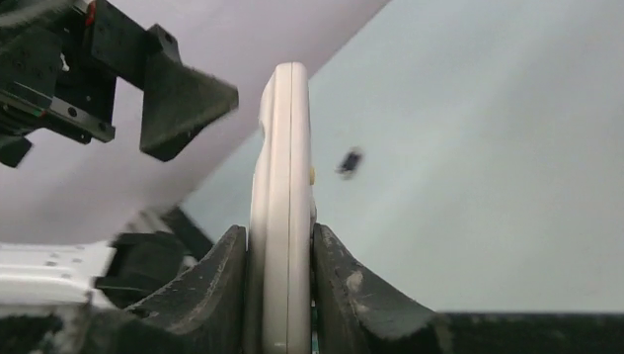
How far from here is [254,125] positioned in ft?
2.71

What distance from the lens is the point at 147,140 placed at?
0.25m

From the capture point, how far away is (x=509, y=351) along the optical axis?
1.31 inches

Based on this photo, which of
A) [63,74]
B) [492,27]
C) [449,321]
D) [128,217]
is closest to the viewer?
[449,321]

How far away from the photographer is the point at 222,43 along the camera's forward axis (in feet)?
2.42

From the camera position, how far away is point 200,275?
95 millimetres

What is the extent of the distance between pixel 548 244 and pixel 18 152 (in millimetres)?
437

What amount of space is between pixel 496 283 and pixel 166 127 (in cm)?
31.4

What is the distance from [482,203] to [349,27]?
0.57 m

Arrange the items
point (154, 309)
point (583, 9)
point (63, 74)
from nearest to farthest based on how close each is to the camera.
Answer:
point (154, 309) < point (63, 74) < point (583, 9)

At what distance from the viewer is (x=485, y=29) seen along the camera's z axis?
2.107 feet

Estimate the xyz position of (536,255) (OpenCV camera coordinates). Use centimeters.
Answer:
(19.9, 7.0, 39.0)

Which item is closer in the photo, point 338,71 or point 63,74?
point 63,74

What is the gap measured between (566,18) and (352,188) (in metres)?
0.35

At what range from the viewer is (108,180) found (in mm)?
695

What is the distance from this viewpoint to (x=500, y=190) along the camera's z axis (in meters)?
0.45

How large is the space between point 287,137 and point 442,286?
314mm

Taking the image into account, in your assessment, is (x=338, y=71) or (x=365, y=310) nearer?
(x=365, y=310)

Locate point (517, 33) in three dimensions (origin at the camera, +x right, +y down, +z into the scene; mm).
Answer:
(279, -196, 601)

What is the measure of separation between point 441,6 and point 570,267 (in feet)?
1.69

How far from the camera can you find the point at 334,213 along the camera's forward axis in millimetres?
535

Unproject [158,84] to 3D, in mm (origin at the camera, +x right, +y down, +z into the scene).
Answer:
(-99, -59, 267)
